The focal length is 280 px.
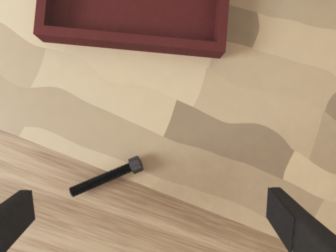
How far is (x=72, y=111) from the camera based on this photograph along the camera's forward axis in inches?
6.30

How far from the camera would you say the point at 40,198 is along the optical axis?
159 millimetres

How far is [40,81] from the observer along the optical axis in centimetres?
16.0

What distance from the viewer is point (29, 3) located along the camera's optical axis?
161 millimetres

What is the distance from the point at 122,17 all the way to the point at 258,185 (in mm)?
126

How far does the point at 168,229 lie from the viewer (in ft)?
0.529

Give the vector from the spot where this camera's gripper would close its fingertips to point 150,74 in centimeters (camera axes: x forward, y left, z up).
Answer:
(3.6, 0.2, 6.6)

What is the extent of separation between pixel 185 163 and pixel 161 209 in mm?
30

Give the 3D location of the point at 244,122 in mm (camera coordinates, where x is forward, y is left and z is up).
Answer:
(164, -45, 2)

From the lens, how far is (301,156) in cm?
16.5

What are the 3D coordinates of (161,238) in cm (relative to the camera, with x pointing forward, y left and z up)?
(16.1, 0.4, -6.6)

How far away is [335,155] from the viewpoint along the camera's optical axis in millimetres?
166

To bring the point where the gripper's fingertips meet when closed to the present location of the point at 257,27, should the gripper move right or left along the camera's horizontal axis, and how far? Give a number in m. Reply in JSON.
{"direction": "right", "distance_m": 0.062}

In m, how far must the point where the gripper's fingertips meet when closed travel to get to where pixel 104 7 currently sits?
0.113

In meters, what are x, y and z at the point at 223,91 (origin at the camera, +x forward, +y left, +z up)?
(0.164, -0.033, 0.020)

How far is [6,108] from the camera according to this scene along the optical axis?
0.158 meters

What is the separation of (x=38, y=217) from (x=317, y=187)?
16.4cm

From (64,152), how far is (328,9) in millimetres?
181

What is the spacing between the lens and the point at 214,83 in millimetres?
164

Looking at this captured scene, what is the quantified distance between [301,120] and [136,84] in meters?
0.101
